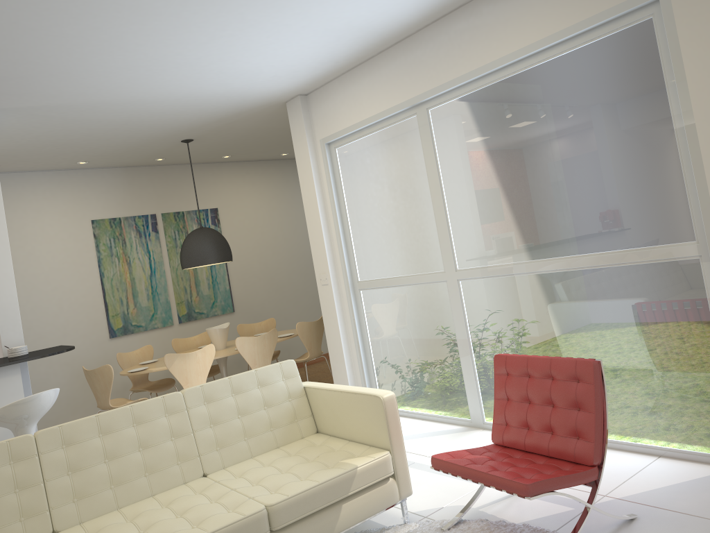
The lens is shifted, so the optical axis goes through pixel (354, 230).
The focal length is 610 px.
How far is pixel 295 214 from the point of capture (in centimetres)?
958

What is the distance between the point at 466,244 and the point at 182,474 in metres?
2.61

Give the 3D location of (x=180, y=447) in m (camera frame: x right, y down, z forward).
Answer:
(-0.98, 1.22, 3.45)

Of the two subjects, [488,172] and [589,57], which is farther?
[488,172]

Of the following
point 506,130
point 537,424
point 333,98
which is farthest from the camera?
point 333,98

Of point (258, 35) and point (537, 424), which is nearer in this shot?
point (537, 424)

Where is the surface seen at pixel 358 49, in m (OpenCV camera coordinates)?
(0.03, -1.49, 5.07)

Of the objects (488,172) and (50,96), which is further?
(50,96)

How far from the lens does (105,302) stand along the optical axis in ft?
25.2

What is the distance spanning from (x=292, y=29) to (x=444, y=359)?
288cm

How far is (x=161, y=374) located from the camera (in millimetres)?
8007

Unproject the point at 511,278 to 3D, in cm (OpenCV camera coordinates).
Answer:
(115, 35, 450)

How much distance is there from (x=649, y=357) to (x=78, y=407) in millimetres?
6400

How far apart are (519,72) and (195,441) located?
3.16 m

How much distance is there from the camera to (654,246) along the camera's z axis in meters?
3.65

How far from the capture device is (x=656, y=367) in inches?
146

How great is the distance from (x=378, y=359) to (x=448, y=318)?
1.07 metres

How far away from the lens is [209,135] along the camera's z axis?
7.18 meters

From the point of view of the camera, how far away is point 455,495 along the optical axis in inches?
146

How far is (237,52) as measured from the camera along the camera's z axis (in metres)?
4.66

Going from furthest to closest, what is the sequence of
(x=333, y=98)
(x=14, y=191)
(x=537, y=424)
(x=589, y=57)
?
(x=14, y=191) > (x=333, y=98) > (x=589, y=57) > (x=537, y=424)

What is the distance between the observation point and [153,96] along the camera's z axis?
5.38m

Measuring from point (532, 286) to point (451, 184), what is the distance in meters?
1.04
